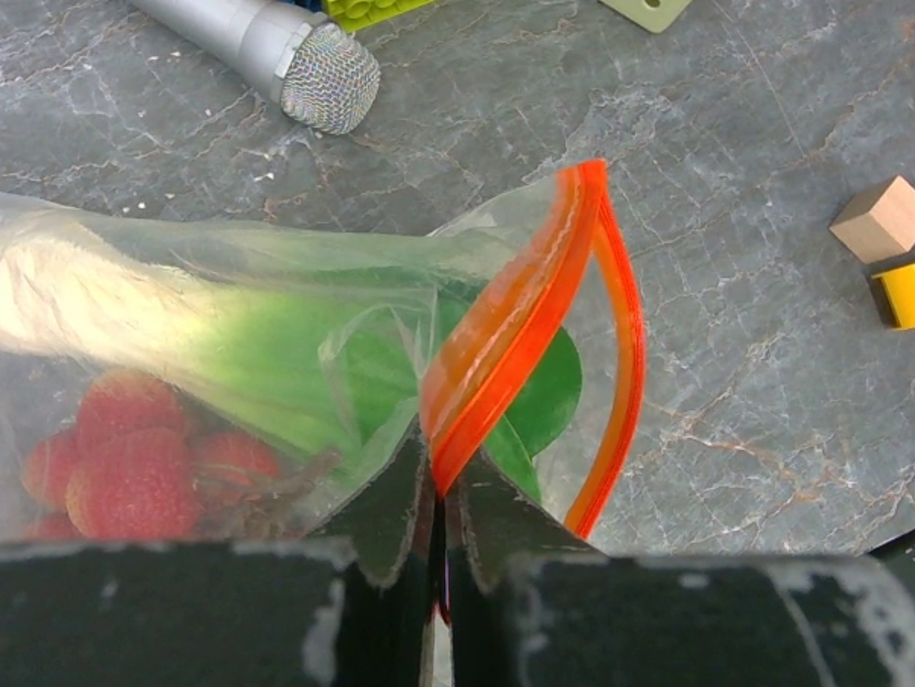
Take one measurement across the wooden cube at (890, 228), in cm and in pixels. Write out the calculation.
True size ≈ 3.9 cm
Endpoints: (858, 195), (910, 248)
Size in pixels = sqrt((910 - 858)^2 + (248 - 195)^2) = 74 px
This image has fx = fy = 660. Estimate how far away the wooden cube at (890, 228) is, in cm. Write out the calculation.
Distance = focal length * true size / size in pixels = 660 * 3.9 / 74 = 34.8 cm
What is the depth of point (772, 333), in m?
0.352
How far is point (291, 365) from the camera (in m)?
0.266
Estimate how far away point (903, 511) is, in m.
0.352
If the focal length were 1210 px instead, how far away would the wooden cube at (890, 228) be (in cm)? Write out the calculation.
Distance = focal length * true size / size in pixels = 1210 * 3.9 / 74 = 63.8 cm
